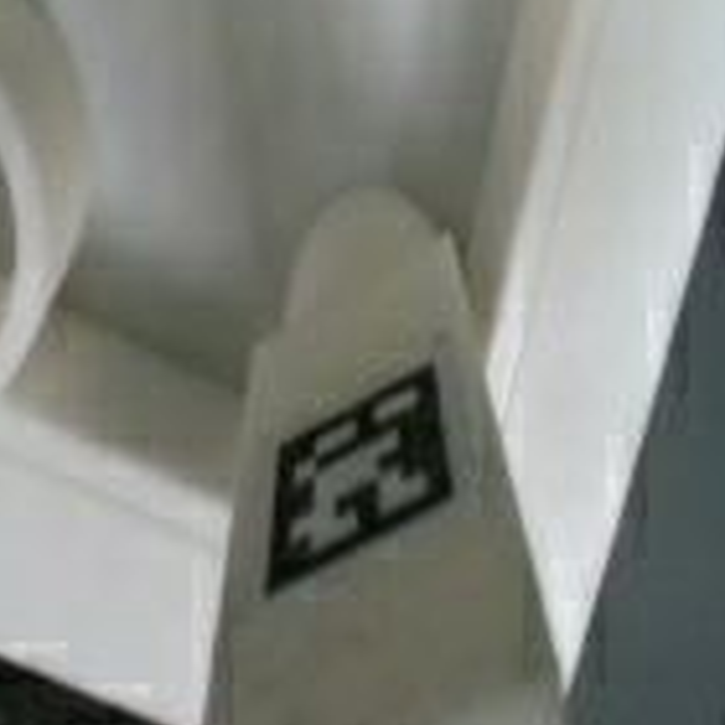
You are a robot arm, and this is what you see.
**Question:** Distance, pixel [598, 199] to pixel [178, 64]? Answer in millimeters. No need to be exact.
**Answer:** 69 mm

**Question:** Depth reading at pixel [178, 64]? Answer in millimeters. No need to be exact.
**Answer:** 137 mm

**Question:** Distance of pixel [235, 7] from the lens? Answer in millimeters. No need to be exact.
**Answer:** 135 mm

